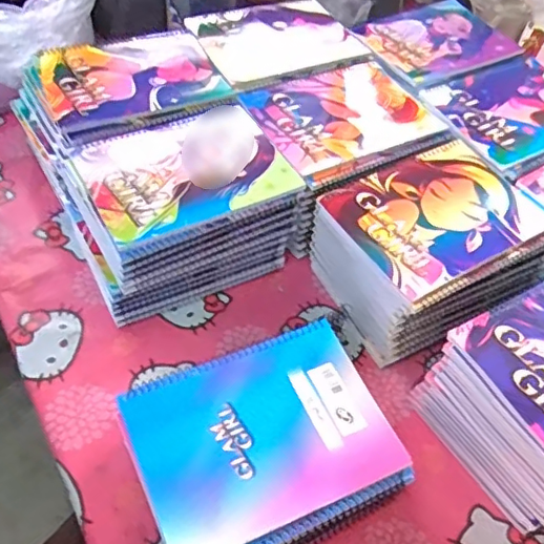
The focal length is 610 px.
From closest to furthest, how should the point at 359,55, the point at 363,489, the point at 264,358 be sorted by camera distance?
the point at 363,489
the point at 264,358
the point at 359,55

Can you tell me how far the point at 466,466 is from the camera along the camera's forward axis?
574 mm

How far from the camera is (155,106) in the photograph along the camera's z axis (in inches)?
27.01

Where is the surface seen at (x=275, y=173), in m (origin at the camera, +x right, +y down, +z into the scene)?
(0.004, -0.102, 0.631)

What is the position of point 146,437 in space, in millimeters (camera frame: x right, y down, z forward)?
(-100, 132, 490)

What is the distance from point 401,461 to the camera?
0.495 metres

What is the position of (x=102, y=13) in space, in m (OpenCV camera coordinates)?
(-0.238, -0.363, 0.854)

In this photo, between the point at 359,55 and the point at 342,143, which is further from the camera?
the point at 359,55

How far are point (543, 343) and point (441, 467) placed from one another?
0.150 meters

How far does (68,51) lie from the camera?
2.380ft

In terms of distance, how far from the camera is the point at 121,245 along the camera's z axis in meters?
0.555

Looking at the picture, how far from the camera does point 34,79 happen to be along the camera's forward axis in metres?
0.728

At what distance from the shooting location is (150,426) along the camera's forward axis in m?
0.495

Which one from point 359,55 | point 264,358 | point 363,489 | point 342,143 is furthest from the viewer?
point 359,55

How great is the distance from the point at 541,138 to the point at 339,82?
0.808 ft

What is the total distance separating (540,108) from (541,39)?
24.6 centimetres

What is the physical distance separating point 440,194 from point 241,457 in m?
0.335

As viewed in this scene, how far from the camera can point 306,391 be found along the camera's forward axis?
0.525m

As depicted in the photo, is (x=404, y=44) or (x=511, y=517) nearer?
(x=511, y=517)

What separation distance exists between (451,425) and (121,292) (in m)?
0.337

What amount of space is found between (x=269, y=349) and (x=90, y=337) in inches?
7.97

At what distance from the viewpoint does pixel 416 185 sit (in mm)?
641
